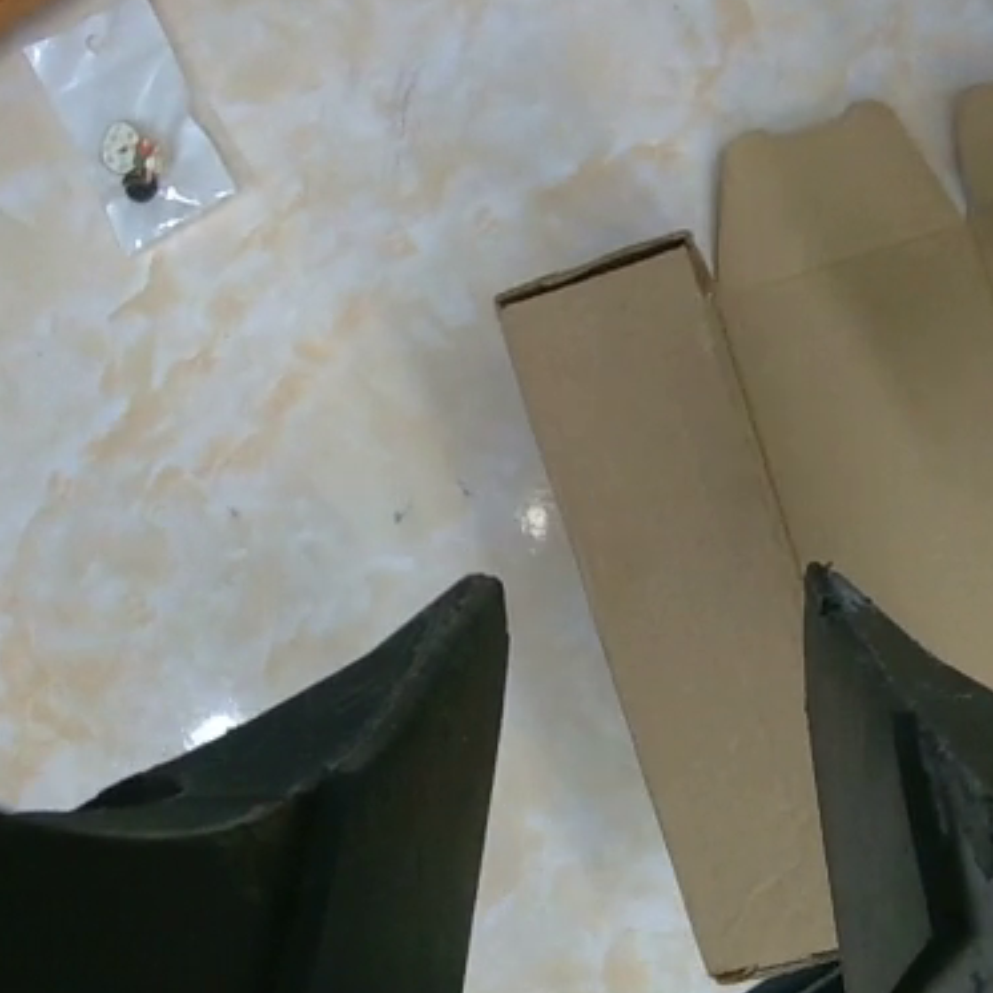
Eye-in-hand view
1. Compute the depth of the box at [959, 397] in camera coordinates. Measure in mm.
349
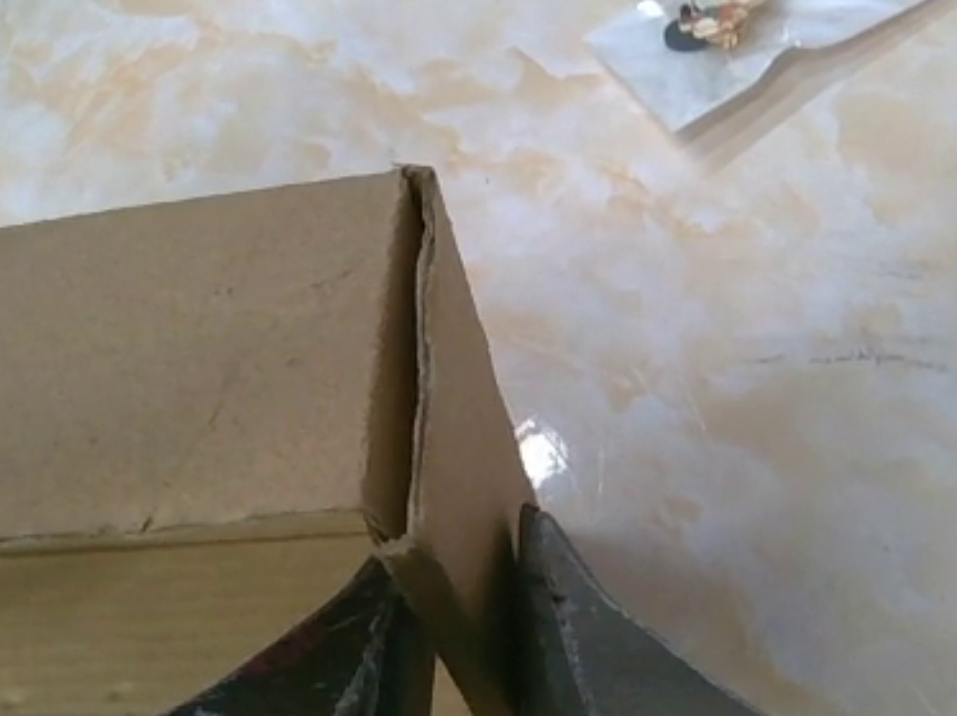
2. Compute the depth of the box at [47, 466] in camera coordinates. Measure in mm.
102
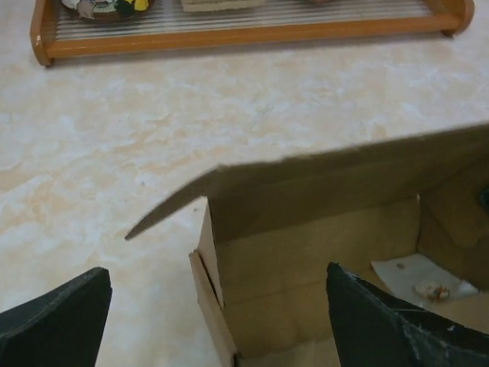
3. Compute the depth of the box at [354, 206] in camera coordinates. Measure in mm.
250
